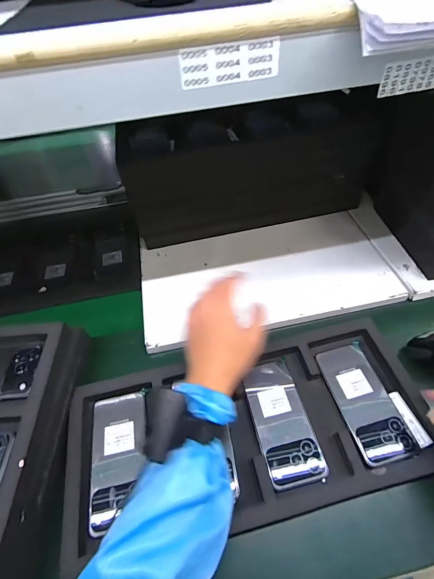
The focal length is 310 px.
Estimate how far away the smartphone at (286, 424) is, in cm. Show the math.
Edges: (262, 363), (303, 485)
Physical size parallel to the image plane ≈ 18.1 cm
Size in pixels = √((303 − 262)² + (485 − 363)²) = 129 px
Depth = focal length × physical size ÷ size in pixels = 310 × 18.1 ÷ 129 = 43.5 cm
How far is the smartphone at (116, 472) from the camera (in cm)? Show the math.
Edges: (108, 398), (102, 536)
Physical size parallel to the image plane ≈ 18.6 cm
Size in pixels = √((108 − 102)² + (536 − 398)²) = 138 px
Depth = focal length × physical size ÷ size in pixels = 310 × 18.6 ÷ 138 = 41.8 cm
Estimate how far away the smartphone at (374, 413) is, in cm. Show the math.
Edges: (345, 345), (403, 459)
Physical size parallel to the image plane ≈ 18.4 cm
Size in pixels = √((403 − 345)² + (459 − 345)²) = 128 px
Depth = focal length × physical size ÷ size in pixels = 310 × 18.4 ÷ 128 = 44.6 cm
